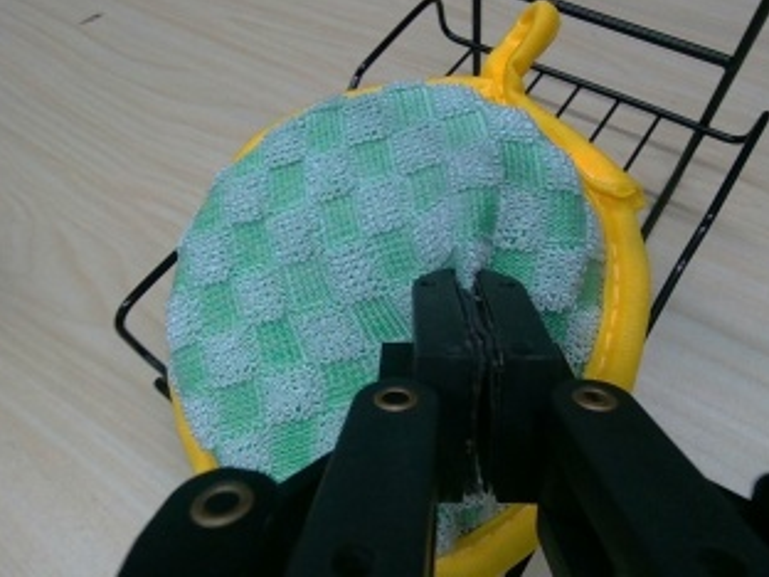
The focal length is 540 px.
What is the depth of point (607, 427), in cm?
6.5
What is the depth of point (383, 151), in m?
0.136
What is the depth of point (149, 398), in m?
0.218
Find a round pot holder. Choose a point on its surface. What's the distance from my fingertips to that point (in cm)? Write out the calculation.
Where the fingertips would meet: pixel (458, 311), depth ≈ 11.2 cm
Round pot holder: pixel (422, 176), depth ≈ 12.7 cm
Forward = object depth - fingertip depth = 12.7 - 11.2 = 1.5 cm
Right of the fingertips ≈ -0.7 cm
Down from the fingertips ≈ -3.1 cm
Straight-line distance = √(forward² + right² + down²) = √(1.5² + (-0.7)² + (-3.1)²) = 3.5 cm
